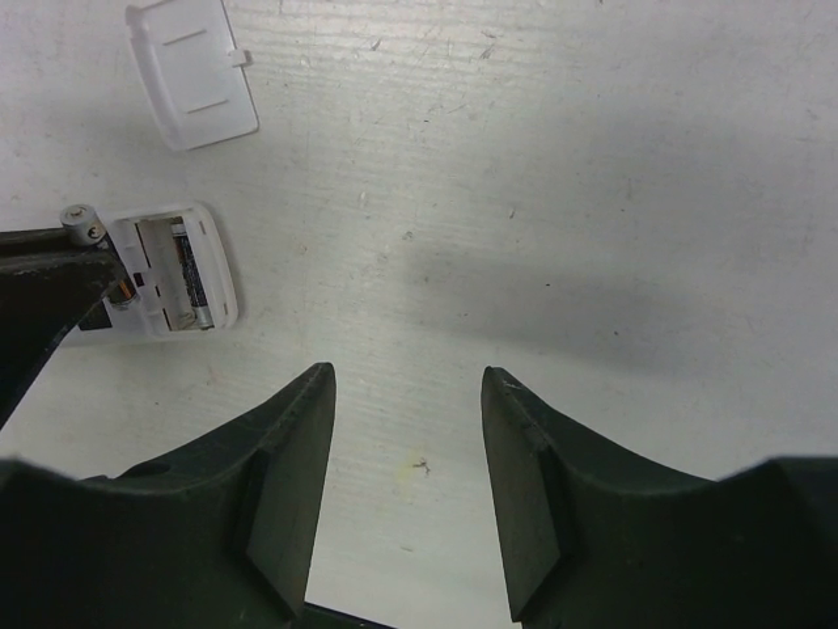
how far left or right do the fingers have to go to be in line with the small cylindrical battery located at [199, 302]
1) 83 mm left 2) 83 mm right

1)

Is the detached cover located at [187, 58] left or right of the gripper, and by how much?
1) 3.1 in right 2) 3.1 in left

2)

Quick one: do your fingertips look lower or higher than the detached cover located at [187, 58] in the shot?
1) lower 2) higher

1)

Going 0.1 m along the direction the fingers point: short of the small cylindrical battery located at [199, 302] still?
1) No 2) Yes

1)

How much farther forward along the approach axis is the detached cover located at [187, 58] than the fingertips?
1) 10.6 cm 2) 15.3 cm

1)

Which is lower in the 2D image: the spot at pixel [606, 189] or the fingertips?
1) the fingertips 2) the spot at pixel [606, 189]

1)

